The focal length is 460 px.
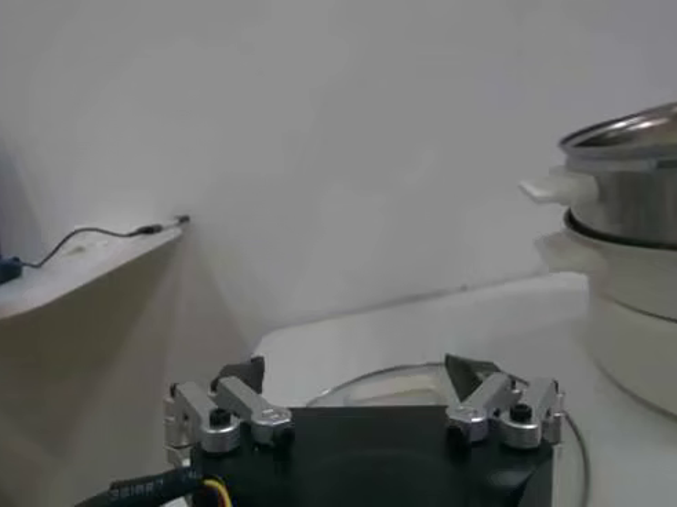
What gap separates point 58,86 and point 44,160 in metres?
0.119

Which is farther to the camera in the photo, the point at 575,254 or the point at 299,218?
the point at 299,218

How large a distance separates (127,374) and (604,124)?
0.805 meters

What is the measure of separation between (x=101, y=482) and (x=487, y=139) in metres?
0.936

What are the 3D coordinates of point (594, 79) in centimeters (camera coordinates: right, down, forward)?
(35.0, -23.8, 62.8)

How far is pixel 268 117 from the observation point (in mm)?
672

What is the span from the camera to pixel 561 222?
682 mm

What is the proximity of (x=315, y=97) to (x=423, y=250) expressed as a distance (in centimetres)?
28.1

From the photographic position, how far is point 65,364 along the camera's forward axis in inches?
31.44

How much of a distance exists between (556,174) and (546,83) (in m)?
0.320

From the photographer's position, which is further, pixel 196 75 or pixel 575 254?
pixel 196 75

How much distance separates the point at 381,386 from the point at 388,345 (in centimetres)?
21.6

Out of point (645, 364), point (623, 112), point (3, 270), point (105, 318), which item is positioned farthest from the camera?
point (105, 318)

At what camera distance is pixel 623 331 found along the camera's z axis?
0.362 meters

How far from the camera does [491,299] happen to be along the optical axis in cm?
65.4

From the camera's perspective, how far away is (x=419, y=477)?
0.439 feet

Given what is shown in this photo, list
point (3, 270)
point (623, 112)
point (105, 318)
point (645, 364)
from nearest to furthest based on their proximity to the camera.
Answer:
point (645, 364) < point (3, 270) < point (623, 112) < point (105, 318)

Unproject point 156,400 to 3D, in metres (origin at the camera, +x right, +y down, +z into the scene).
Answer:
(-0.329, 0.265, 0.807)

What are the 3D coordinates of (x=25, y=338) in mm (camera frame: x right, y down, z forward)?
(-559, 151, 791)

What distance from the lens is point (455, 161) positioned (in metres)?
0.671

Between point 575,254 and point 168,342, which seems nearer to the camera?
point 575,254

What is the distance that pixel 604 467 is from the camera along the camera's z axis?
1.073ft

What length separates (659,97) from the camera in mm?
625
